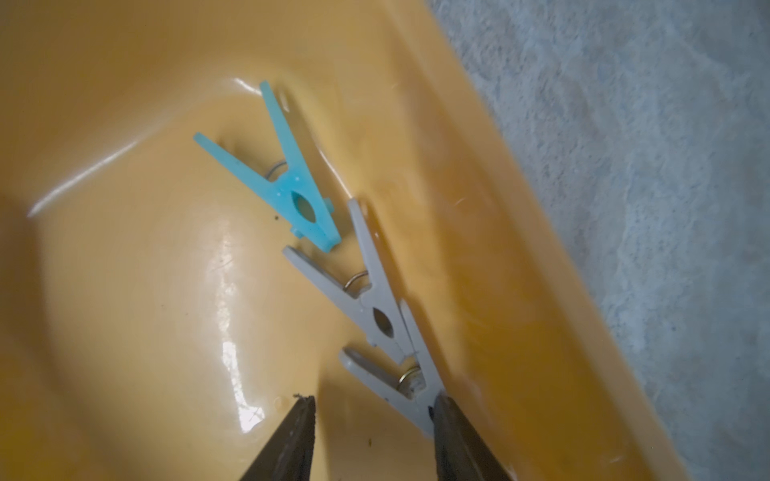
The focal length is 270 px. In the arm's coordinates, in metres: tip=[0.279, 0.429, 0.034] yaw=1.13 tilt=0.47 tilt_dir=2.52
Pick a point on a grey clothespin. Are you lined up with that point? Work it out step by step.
Grey clothespin: pixel (383, 316)
Where the gripper would land: (373, 394)
Gap right in the image ~ 0.003 m
Gap up in the image ~ 0.028 m
Image right, in the arm's axes = (cos(yaw), sin(yaw)) = (cos(1.13), sin(1.13)) = (0.427, 0.904)
Image up, in the arm's axes = (-sin(yaw), cos(yaw)) = (-0.904, 0.427)
Move = gap right * image right + gap up * image up = 0.003 * (0.427, 0.904) + 0.028 * (-0.904, 0.427) = (-0.024, 0.015) m
Target = tip + move = (0.279, 0.429) + (-0.024, 0.015) = (0.255, 0.444) m
Length of the move = sqrt((-0.024)**2 + 0.015**2) = 0.028 m
Lined up (within 0.02 m)? 0.028 >= 0.02, so no
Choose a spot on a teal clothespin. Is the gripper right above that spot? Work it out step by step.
Teal clothespin: pixel (295, 184)
Where the gripper would land: (373, 394)
Gap right in the image ~ -0.028 m
Gap up in the image ~ 0.072 m
Image right, in the arm's axes = (cos(yaw), sin(yaw)) = (cos(1.13), sin(1.13)) = (0.427, 0.904)
Image up, in the arm's axes = (-sin(yaw), cos(yaw)) = (-0.904, 0.427)
Move = gap right * image right + gap up * image up = -0.028 * (0.427, 0.904) + 0.072 * (-0.904, 0.427) = (-0.077, 0.005) m
Target = tip + move = (0.279, 0.429) + (-0.077, 0.005) = (0.202, 0.434) m
Length of the move = sqrt((-0.077)**2 + 0.005**2) = 0.077 m
Lined up (within 0.02 m)? 0.077 >= 0.02, so no
